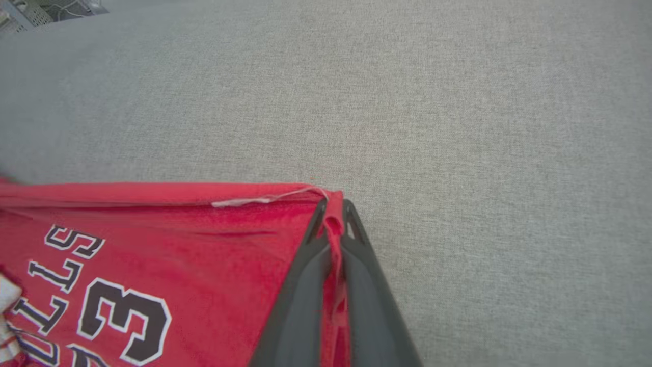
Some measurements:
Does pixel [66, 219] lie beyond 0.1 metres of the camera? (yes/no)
Yes.
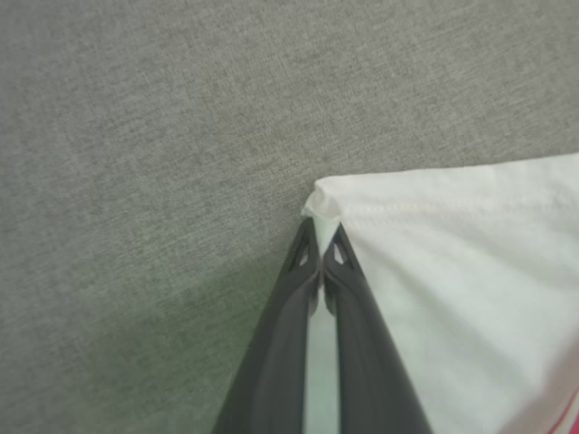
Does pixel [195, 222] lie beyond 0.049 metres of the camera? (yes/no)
Yes.
